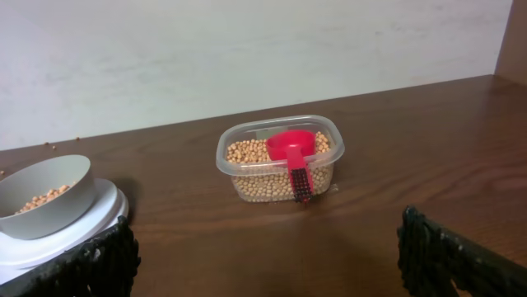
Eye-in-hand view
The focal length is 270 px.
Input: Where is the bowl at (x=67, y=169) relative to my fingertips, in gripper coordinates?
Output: left by 26.8cm, down by 10.8cm, forward by 24.4cm
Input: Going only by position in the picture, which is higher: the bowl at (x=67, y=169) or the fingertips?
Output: the bowl at (x=67, y=169)
